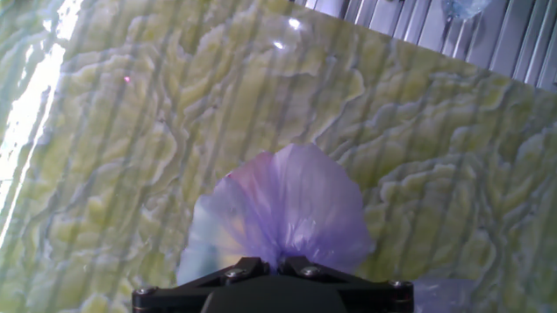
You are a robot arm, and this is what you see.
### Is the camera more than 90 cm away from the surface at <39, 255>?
No

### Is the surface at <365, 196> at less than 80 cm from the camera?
Yes

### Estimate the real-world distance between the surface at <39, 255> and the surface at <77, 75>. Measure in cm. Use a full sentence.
The surface at <39, 255> and the surface at <77, 75> are 27.0 cm apart.

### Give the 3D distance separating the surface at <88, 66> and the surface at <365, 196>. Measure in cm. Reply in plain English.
Straight-line distance, the surface at <88, 66> to the surface at <365, 196>: 45.8 cm.

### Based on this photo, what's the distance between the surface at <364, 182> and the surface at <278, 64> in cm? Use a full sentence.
The straight-line distance between the surface at <364, 182> and the surface at <278, 64> is 22.3 cm.

